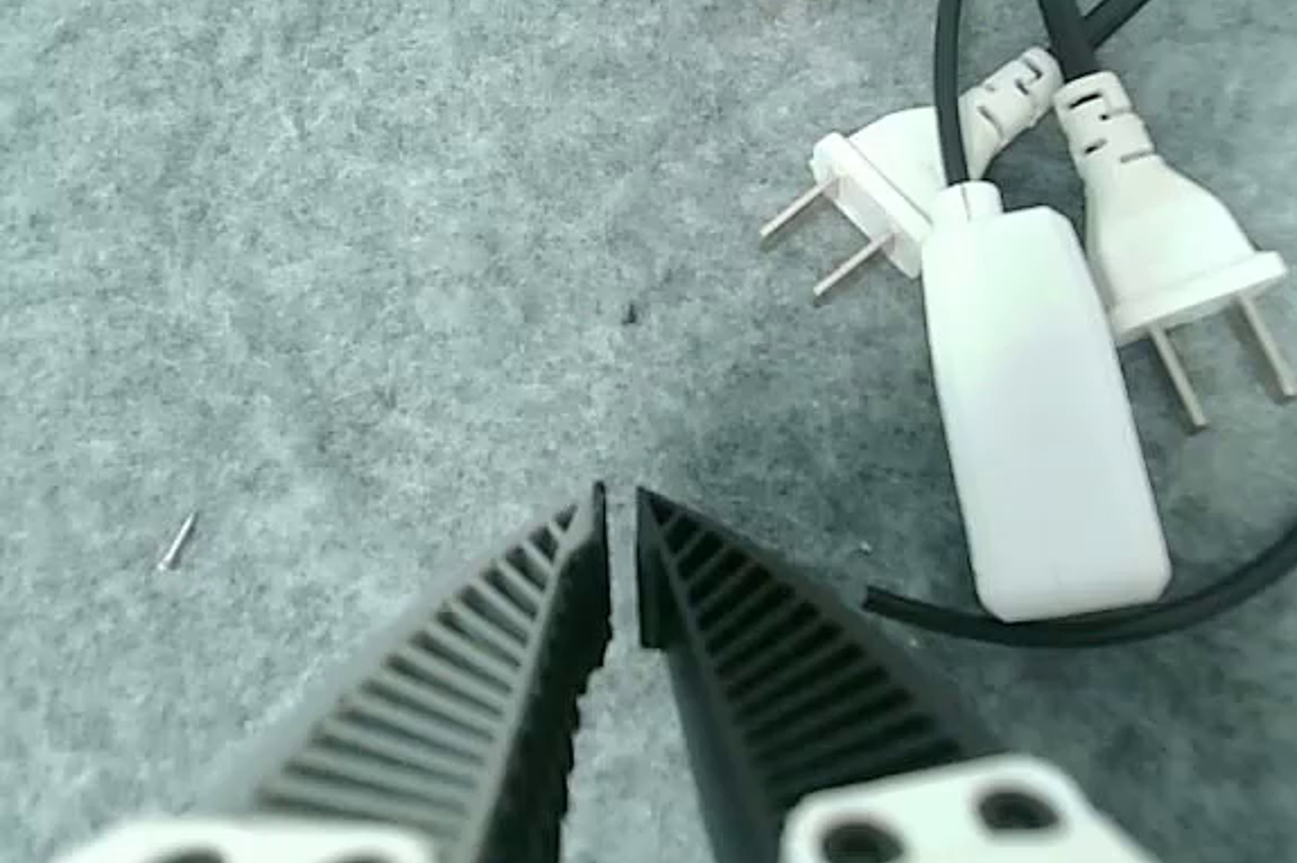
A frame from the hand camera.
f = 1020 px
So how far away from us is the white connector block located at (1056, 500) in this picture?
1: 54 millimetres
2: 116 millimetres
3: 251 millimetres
2
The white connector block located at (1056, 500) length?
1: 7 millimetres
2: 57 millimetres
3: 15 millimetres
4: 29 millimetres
2
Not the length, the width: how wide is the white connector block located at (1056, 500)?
21 millimetres
